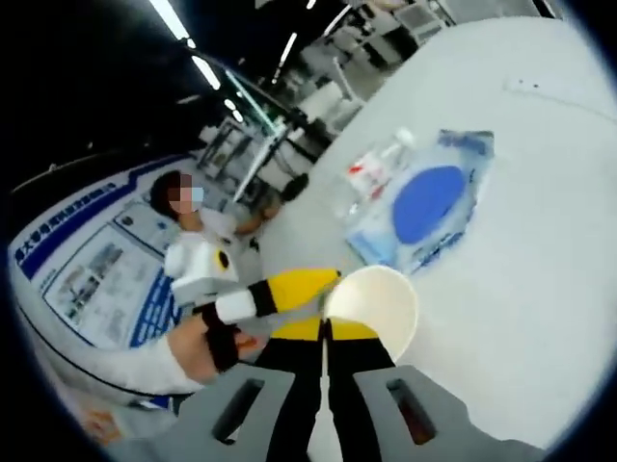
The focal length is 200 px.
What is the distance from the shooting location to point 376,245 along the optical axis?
0.768 ft

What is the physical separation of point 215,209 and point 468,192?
368.6 cm

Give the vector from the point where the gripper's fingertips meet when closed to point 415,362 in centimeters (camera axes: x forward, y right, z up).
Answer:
(1.0, 7.3, -6.9)

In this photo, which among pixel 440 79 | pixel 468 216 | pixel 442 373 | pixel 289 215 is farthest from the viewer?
pixel 289 215

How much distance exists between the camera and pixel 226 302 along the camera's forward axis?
0.447 ft

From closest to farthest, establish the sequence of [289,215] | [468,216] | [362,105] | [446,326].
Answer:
[446,326], [468,216], [289,215], [362,105]

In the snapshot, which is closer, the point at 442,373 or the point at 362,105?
the point at 442,373

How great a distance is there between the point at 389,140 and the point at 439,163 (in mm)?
82

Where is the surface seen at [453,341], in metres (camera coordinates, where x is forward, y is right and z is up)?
(0.124, 0.112, -0.098)

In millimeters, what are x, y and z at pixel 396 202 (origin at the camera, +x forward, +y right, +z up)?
(246, 96, 28)

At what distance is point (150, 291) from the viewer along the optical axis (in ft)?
3.85

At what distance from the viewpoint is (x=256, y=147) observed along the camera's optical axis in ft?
12.75

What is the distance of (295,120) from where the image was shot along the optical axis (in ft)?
2.11

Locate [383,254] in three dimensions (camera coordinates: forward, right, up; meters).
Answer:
(0.219, 0.070, -0.034)

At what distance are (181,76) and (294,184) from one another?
11.936 ft

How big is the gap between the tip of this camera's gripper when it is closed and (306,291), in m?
0.02

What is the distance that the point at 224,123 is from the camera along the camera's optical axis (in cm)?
358.7

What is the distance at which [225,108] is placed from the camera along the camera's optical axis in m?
3.48

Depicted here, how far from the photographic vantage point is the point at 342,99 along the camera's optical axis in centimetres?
166.5

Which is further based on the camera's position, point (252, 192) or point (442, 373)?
point (252, 192)

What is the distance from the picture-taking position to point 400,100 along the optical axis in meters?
0.40

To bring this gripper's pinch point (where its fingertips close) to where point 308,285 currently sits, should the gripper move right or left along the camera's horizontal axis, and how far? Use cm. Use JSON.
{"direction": "left", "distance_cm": 1.9}

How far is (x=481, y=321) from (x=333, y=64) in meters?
1.57

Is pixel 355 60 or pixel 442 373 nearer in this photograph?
pixel 442 373

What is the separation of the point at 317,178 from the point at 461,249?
0.41 m

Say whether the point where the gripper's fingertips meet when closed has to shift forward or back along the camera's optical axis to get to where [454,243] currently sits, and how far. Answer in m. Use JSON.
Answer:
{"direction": "forward", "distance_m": 0.037}

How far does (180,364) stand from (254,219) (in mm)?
1116
